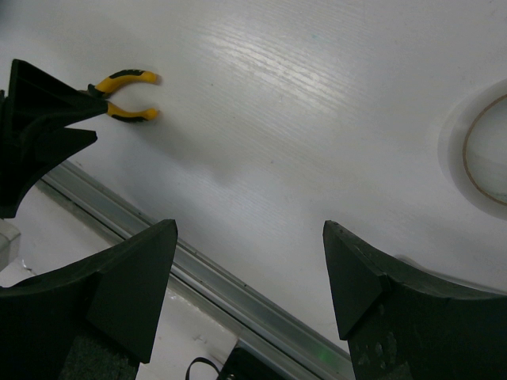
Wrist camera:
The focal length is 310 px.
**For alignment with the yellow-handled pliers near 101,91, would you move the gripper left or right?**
left

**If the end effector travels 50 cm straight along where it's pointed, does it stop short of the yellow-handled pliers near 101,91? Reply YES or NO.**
NO

